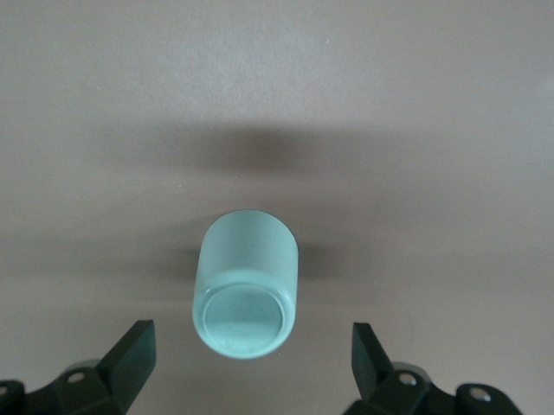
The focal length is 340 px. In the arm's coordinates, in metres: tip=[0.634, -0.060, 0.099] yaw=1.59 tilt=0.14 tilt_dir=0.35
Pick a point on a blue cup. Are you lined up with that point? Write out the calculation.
Blue cup: pixel (247, 274)
Spot straight below the gripper: (257, 314)
Gap right in the image ≈ -0.006 m
Gap up in the image ≈ 0.021 m
Image right, in the arm's axes = (cos(yaw), sin(yaw)) = (cos(1.59), sin(1.59)) = (-0.019, 1.000)
Image up, in the arm's axes = (-sin(yaw), cos(yaw)) = (-1.000, -0.019)
Move = gap right * image right + gap up * image up = -0.006 * (-0.019, 1.000) + 0.021 * (-1.000, -0.019) = (-0.021, -0.006) m
Target = tip + move = (0.634, -0.060) + (-0.021, -0.006) = (0.613, -0.066) m
Distance to move = sqrt((-0.021)^2 + (-0.006)^2) = 0.022 m
Lined up (within 0.02 m)? 0.022 >= 0.02, so no
